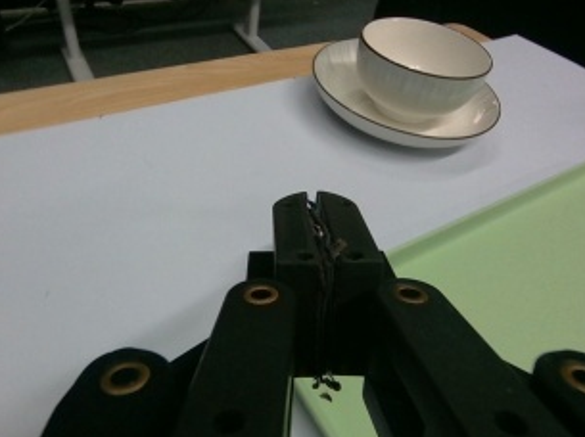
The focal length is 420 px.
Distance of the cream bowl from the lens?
Around 33 cm
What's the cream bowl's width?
Around 11 cm
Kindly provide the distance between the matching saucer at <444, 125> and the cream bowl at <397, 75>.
Around 8 cm
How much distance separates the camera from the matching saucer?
Around 39 cm
